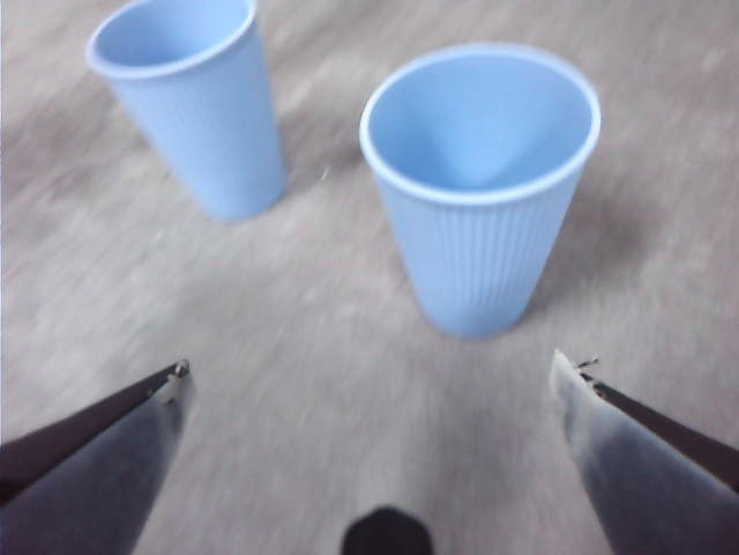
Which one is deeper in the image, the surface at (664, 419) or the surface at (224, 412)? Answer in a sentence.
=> Between the surface at (224, 412) and the surface at (664, 419), the object deeper in the scene is the surface at (224, 412).
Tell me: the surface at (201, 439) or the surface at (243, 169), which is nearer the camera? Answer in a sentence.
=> The surface at (201, 439) and the surface at (243, 169) differ in depth, and the closer of them is the surface at (201, 439).
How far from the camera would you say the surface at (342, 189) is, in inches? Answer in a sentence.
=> The range from the camera to the surface at (342, 189) is 12.9 in.
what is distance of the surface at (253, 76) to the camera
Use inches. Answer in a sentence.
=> The surface at (253, 76) lies at roughly 10.2 in from the camera.
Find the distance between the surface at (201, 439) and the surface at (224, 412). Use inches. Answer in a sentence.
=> The Euclidean distance from the surface at (201, 439) to the surface at (224, 412) measures 0.6 in.
